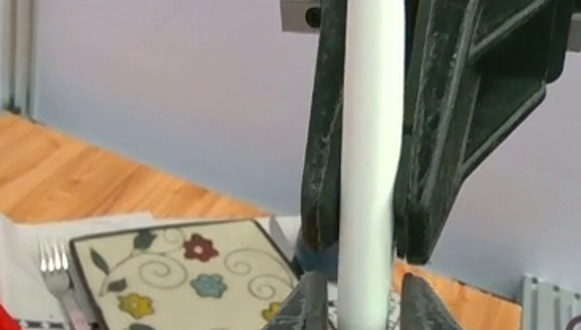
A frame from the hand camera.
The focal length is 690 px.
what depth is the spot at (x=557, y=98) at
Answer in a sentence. It's 77.2 cm away.
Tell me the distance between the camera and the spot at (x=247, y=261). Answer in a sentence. It's 75.9 cm away.
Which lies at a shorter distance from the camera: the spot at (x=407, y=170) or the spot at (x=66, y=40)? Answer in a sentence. The spot at (x=407, y=170) sits closer.
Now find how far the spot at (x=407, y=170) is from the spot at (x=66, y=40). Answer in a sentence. They're about 89.7 cm apart.
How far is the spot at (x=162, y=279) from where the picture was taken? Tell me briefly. Estimated at 70.7 cm.
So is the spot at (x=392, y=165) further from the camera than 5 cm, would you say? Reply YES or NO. YES.
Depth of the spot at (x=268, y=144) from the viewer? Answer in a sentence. I'd estimate 91.9 cm.
